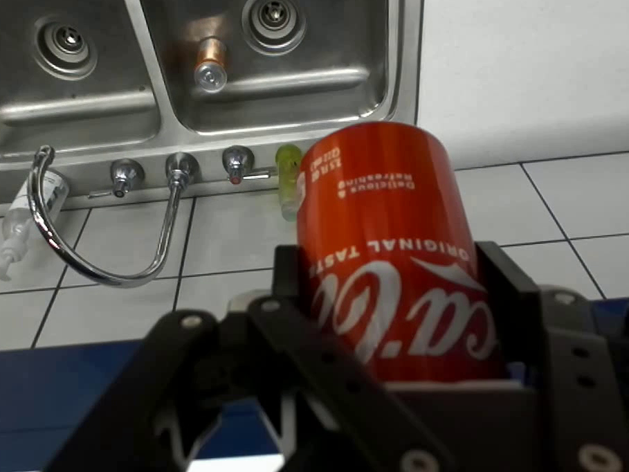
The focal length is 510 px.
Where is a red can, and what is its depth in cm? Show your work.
Position in the image: (385, 203)
Edges: (309, 281), (472, 240)
Size in pixels = √((472 − 309)² + (281 − 240)²) = 168 px
True size ≈ 5.1 cm
Depth = focal length × true size / size in pixels = 510 × 5.1 / 168 = 15.5 cm
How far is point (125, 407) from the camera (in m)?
0.09
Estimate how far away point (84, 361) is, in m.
0.30
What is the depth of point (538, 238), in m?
0.78
